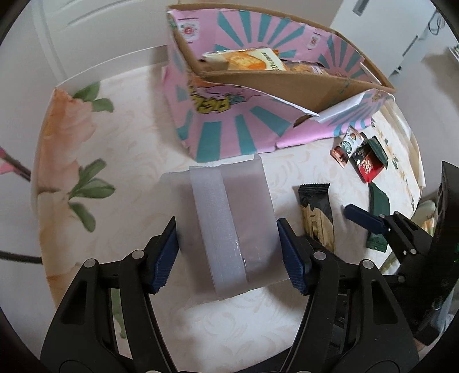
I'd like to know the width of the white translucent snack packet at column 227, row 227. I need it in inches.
The white translucent snack packet at column 227, row 227: about 2.4 inches.
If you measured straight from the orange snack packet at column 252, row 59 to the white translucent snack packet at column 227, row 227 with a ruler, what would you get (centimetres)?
Looks like 17.7 centimetres.
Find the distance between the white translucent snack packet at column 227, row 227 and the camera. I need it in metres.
0.096 metres from the camera.
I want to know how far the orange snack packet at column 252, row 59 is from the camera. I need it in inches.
Close to 6.6 inches.
